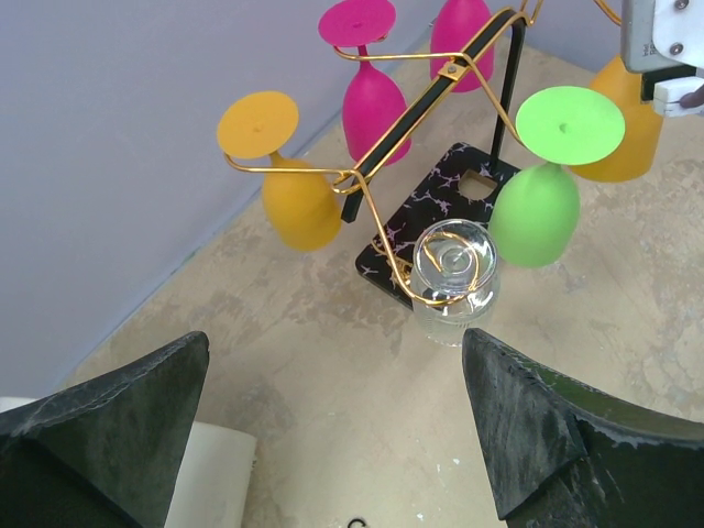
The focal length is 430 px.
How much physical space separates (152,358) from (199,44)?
0.513 meters

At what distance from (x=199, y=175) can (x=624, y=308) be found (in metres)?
0.599

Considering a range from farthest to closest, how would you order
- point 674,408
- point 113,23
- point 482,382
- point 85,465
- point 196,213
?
point 196,213, point 674,408, point 113,23, point 482,382, point 85,465

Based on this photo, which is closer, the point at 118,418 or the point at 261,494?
the point at 118,418

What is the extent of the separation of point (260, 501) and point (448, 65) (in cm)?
50.8

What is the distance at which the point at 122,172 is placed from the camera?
0.525 m

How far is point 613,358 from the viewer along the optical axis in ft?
1.674

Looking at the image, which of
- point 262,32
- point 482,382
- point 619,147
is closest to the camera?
point 482,382

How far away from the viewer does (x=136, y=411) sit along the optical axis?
0.325 feet

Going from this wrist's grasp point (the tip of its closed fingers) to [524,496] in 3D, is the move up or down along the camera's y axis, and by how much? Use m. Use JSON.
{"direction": "down", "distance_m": 0.027}

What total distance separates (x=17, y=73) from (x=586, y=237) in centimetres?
67.3

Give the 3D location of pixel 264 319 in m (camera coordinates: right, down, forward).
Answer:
(-0.130, 0.073, 0.600)

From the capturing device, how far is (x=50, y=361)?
0.587 metres

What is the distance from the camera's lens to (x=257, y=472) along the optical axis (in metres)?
0.515

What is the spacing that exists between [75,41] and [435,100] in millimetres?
358

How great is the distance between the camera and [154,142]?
0.536 meters

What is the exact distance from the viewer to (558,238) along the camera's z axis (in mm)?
399

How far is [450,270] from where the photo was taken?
291 mm

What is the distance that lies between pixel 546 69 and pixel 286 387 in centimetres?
66.3

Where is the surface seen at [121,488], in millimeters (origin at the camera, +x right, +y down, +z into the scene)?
(-51, 48, 92)

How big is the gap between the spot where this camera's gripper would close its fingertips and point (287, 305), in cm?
46.7

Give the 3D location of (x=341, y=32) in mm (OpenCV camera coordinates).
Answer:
(-15, -223, 403)

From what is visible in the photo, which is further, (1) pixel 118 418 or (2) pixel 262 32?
(2) pixel 262 32

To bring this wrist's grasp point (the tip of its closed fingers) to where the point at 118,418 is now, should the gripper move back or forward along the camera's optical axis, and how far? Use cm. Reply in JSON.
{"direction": "back", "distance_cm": 5.7}

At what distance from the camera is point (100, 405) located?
8.5 cm

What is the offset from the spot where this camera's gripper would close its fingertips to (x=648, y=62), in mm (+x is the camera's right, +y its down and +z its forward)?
(156, -130, 67)

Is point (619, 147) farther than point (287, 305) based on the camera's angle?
No
